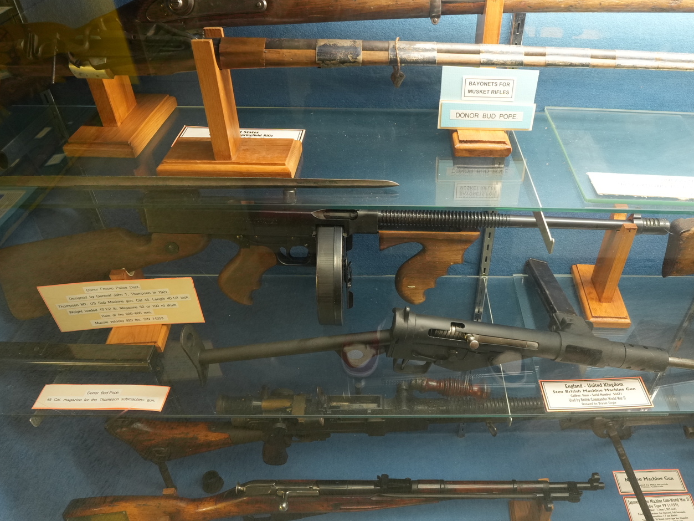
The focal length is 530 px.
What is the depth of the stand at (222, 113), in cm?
54.7
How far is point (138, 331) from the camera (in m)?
0.74
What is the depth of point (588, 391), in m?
0.77
